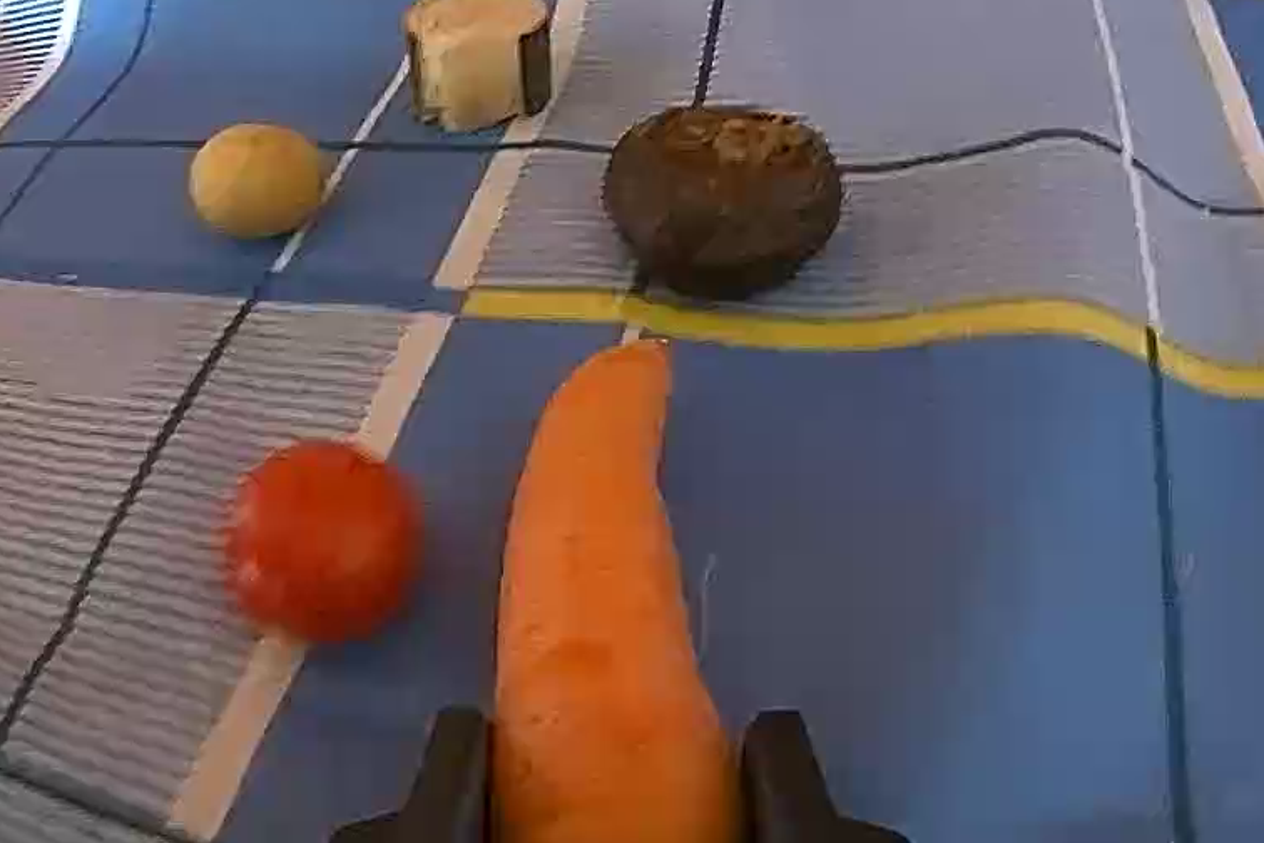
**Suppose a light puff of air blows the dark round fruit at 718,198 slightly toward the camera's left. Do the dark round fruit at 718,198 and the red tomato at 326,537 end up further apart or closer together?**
Closer together

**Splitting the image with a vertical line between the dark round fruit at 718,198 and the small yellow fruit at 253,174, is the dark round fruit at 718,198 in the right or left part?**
Right

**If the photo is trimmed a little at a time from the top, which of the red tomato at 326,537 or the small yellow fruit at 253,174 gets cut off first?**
The small yellow fruit

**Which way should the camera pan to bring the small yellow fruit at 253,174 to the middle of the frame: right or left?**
Left

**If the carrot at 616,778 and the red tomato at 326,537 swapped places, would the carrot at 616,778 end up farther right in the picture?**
No

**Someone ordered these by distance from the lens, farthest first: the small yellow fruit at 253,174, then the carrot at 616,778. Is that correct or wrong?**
Correct

